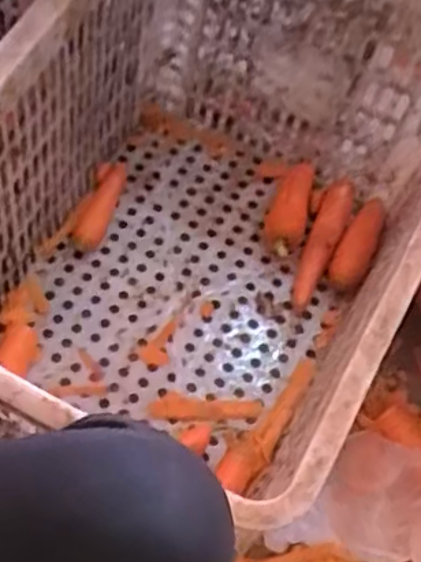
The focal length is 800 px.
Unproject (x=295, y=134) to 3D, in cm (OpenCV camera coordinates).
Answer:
(8.6, -14.8, 88.7)

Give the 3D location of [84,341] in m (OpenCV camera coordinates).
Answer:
(-0.126, 0.059, 0.793)

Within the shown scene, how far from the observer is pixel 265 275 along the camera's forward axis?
0.861 m

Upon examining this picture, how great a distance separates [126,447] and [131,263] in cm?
52.7

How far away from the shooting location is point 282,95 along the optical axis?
0.852 meters

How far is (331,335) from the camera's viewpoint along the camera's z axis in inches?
33.16

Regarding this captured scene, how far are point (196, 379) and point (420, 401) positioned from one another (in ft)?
0.780

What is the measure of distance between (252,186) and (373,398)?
0.871ft

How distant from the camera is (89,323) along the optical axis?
2.640 ft

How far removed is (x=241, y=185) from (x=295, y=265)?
11.5 cm

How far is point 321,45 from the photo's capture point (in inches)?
31.60

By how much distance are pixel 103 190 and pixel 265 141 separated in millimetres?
187

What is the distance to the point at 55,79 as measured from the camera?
26.73 inches

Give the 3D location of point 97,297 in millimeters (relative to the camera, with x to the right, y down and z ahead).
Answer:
(-115, 17, 821)

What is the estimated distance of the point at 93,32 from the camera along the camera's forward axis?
0.738 m

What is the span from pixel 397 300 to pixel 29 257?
406 millimetres

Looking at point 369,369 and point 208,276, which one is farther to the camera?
point 208,276

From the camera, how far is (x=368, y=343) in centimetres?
55.4

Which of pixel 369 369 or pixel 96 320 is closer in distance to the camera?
pixel 369 369

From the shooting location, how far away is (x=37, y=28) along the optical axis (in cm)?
63.7
